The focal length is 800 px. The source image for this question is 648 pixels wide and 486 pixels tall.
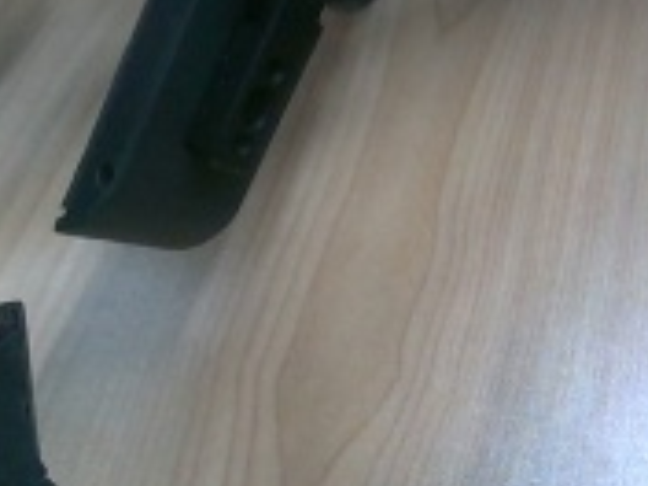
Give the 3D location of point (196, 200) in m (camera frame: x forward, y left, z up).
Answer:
(0.115, 0.018, 0.006)

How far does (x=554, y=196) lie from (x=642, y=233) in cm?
2.1

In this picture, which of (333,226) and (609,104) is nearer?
(333,226)

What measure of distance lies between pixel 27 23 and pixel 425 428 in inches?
5.79

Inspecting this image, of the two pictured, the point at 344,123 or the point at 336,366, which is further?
the point at 344,123

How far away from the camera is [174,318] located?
0.538 ft

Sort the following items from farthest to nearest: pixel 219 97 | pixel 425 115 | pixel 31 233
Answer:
pixel 425 115 > pixel 31 233 > pixel 219 97

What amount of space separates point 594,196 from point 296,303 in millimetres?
72

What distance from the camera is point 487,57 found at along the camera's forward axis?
208mm

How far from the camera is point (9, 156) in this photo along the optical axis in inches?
7.39

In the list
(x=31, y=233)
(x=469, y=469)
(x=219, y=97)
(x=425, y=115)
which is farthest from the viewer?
(x=425, y=115)

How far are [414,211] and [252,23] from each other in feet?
0.269

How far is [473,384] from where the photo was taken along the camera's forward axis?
0.513ft

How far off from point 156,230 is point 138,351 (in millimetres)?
54

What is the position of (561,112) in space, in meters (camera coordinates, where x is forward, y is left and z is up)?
(0.197, -0.057, 0.031)

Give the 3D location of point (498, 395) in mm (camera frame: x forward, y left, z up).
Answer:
(155, -34, -30)

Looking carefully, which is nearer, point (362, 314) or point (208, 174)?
point (208, 174)

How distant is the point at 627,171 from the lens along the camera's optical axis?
187mm

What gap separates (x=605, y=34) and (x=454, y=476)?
127 mm

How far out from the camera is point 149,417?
15.1 centimetres

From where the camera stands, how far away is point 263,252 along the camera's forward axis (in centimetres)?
17.3

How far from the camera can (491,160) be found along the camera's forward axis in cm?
18.9

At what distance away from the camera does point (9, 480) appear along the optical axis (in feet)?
0.242
